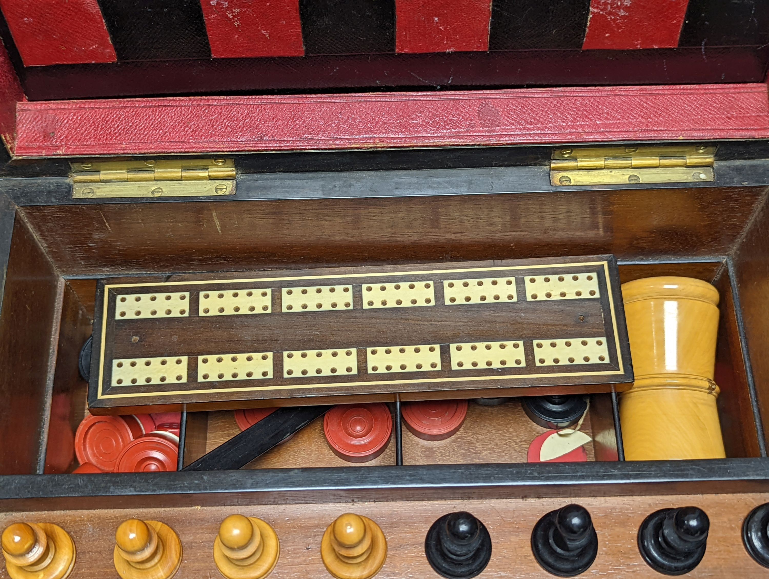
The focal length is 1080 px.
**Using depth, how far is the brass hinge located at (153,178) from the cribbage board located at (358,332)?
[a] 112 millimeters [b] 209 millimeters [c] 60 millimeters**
a

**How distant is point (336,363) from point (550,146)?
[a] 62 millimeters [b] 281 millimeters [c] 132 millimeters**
c

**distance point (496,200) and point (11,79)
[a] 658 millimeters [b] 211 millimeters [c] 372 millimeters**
b

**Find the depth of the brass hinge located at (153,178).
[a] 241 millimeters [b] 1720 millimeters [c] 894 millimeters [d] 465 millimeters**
d

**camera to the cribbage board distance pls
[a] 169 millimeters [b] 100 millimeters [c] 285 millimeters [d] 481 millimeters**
d

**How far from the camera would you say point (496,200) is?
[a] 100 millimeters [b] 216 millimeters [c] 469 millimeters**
c

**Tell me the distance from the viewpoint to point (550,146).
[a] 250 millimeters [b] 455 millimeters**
b

